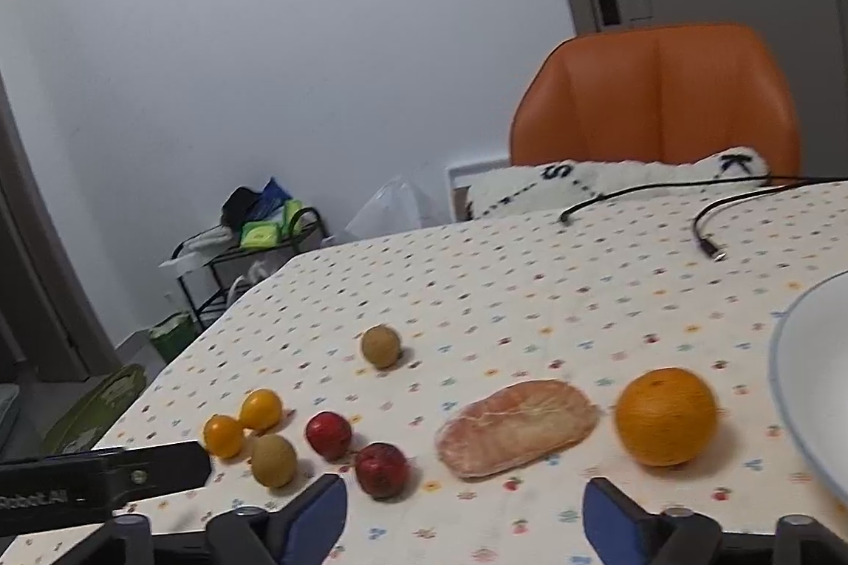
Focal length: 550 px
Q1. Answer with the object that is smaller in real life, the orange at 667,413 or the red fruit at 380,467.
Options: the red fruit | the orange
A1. the red fruit

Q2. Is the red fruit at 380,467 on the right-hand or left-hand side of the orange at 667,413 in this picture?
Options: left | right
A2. left

